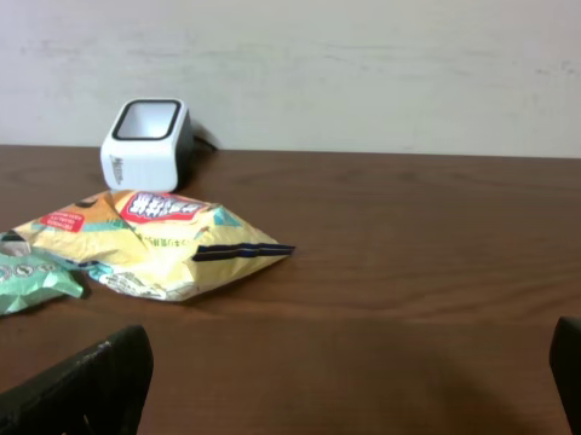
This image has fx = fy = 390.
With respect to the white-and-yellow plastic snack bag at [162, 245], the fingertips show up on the right side of the frame.
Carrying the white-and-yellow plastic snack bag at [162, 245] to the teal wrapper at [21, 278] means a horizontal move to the left in the frame.
